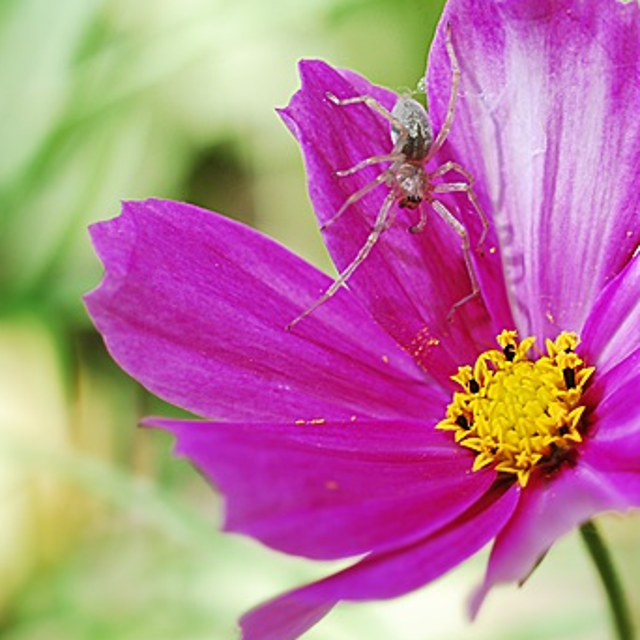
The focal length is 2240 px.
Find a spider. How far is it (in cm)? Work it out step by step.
Location: (410, 182)
Opposite edges: (290, 328), (448, 32)
Span in the image = sqrt((448 - 290)^2 + (328 - 32)^2) = 336 px
Physical span ≈ 2.7 cm
Distance from the camera = focal length * physical span / span in the image = 2240 * 2.7 / 336 = 18.0 cm
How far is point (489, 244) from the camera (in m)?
0.193
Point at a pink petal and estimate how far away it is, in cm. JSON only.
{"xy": [560, 135], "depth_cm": 18.2}
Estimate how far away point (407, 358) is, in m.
0.192
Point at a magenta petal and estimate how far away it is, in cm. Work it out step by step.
Location: (240, 320)
Opposite edges: (90, 234), (438, 414)
Span in the image = sqrt((438 - 90)^2 + (414 - 234)^2) = 392 px
Physical span ≈ 3.1 cm
Distance from the camera = focal length * physical span / span in the image = 2240 * 3.1 / 392 = 17.7 cm
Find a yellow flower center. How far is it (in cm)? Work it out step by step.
Location: (521, 405)
Opposite edges: (472, 468), (579, 339)
Span in the image = sqrt((579 - 472)^2 + (468 - 339)^2) = 168 px
Physical span ≈ 1.4 cm
Distance from the camera = focal length * physical span / span in the image = 2240 * 1.4 / 168 = 18.7 cm
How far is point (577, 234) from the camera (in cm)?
18.7
